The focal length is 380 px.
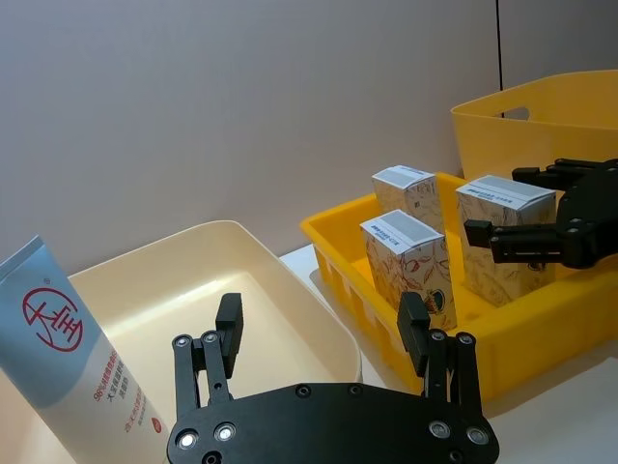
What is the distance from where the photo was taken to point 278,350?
33.8 cm

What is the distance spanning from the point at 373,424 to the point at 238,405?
0.04 meters

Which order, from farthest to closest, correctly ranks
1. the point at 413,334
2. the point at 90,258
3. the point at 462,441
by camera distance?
1. the point at 90,258
2. the point at 413,334
3. the point at 462,441

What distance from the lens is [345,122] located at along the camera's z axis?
0.49 metres

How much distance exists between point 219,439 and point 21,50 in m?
0.41

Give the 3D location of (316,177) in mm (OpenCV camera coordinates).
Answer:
(11, -74, 497)

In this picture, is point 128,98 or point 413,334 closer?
point 413,334

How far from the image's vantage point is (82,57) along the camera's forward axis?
36.5cm

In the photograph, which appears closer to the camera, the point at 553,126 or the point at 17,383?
the point at 17,383

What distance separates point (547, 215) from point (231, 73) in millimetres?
339

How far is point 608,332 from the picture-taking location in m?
0.26

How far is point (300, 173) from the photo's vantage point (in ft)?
1.60

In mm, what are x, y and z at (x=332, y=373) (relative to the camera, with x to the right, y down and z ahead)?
(19, 105, 285)

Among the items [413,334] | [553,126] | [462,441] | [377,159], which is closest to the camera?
[462,441]

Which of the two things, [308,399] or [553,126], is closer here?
[308,399]

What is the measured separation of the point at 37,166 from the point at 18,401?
22.1 cm

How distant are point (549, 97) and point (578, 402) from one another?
0.47 m

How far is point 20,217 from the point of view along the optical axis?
1.277 feet

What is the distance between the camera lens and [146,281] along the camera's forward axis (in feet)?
1.45

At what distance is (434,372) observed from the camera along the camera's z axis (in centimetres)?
14.5

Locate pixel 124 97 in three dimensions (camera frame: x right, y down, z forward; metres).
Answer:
(-0.189, -0.141, 0.388)

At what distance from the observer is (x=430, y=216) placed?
358 millimetres

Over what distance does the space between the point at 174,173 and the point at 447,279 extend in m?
0.32
